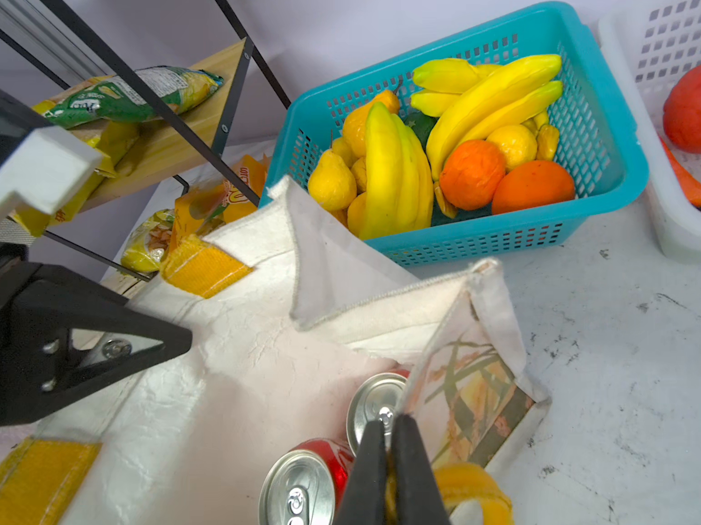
Q: Is the carrot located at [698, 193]'s pixel column index in the image lower than the orange toy fruit located at [473, 172]'s?
A: no
Q: Suppose the carrot gets nudged to the left in the picture; would it end up more centred?
A: yes
